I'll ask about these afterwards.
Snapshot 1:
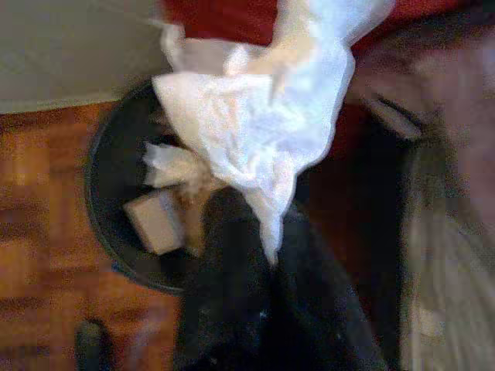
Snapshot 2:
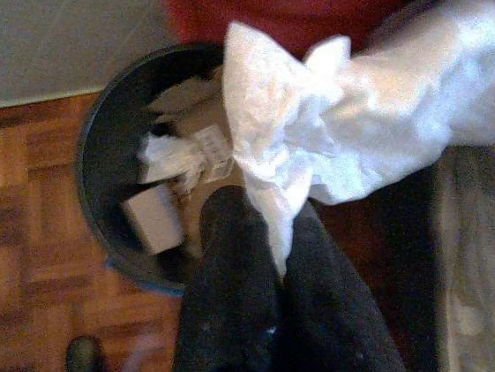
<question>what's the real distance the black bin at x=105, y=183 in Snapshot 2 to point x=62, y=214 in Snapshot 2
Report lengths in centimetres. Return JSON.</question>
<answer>{"result_cm": 31.6}</answer>
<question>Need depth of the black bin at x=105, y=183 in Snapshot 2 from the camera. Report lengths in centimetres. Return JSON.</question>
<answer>{"result_cm": 45.3}</answer>
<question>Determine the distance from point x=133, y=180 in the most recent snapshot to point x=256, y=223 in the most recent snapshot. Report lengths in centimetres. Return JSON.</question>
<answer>{"result_cm": 49.8}</answer>
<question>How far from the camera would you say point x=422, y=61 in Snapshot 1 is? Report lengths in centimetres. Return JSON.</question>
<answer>{"result_cm": 31.9}</answer>
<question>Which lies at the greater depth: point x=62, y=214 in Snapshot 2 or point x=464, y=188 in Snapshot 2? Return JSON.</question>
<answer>{"result": "point x=62, y=214 in Snapshot 2"}</answer>
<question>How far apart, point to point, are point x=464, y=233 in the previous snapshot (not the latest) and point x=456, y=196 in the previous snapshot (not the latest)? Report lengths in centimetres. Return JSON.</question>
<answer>{"result_cm": 4.1}</answer>
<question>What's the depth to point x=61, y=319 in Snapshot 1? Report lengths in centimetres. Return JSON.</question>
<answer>{"result_cm": 65.5}</answer>
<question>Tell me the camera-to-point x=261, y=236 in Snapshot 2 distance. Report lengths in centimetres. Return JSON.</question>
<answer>{"result_cm": 6.4}</answer>
